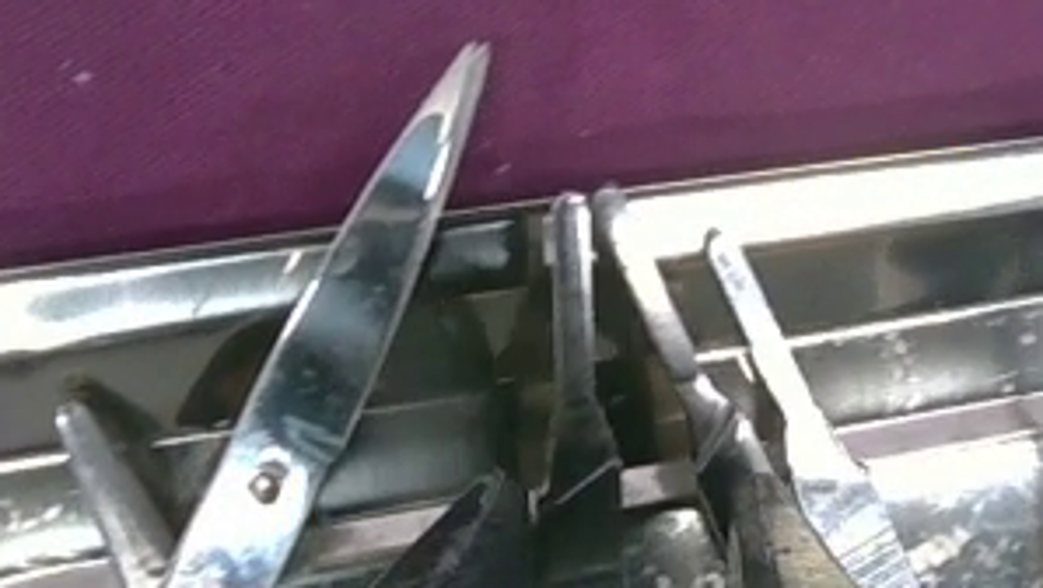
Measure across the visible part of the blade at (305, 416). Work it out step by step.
Real size ≈ 1.1 cm
Opposite edges: (252, 390), (349, 438)
Size in pixels = √((349 − 252)² + (438 − 390)²) = 108 px
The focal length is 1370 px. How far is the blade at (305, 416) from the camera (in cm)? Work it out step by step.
Depth = focal length × real size / size in pixels = 1370 × 1.1 / 108 = 14.0 cm
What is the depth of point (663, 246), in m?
0.150
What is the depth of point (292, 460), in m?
0.138
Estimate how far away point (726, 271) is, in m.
0.152
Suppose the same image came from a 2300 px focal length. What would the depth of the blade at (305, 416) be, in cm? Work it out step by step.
Depth = focal length × real size / size in pixels = 2300 × 1.1 / 108 = 23.4 cm
